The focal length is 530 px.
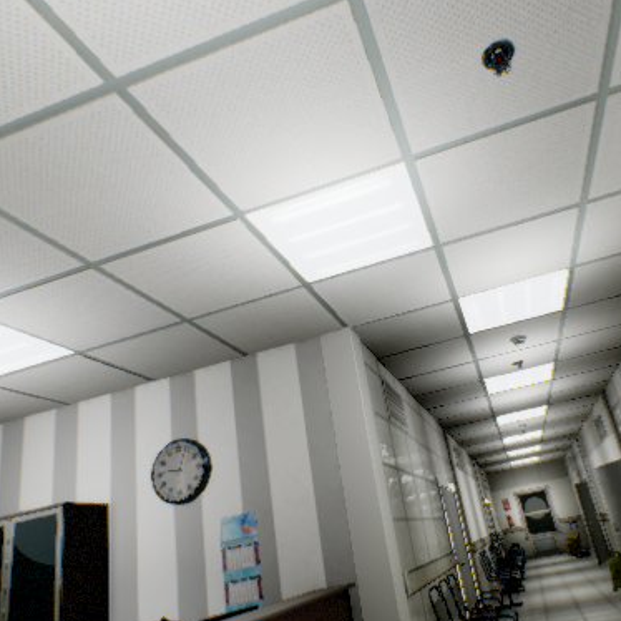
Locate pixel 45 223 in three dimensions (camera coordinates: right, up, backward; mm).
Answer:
(-1373, 447, -3005)

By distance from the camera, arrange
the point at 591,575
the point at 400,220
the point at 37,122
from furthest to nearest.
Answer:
the point at 591,575 > the point at 400,220 > the point at 37,122

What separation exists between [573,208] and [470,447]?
1046 cm

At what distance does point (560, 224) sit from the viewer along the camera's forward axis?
11.9ft

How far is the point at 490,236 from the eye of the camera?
3.66 metres

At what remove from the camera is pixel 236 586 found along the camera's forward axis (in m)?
4.36

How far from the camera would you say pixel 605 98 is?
2.60 metres

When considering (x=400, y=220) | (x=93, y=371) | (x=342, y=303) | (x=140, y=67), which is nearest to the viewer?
(x=140, y=67)

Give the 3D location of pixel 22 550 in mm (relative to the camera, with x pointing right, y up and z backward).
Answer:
(-2367, -2015, -4620)

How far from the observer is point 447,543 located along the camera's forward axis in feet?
22.4

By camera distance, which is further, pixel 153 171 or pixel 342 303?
pixel 342 303

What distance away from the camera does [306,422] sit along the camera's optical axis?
4.67 meters

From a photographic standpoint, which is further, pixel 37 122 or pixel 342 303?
pixel 342 303

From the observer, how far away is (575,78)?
8.03ft

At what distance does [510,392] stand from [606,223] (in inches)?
193

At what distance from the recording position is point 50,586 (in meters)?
4.40

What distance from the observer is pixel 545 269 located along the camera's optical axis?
4246 mm

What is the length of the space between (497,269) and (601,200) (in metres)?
0.96

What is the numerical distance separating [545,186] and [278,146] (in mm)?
1696

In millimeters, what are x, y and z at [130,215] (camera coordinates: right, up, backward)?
(-948, 502, -3017)

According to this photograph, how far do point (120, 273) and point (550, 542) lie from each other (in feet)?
65.9

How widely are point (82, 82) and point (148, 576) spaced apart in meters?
4.09
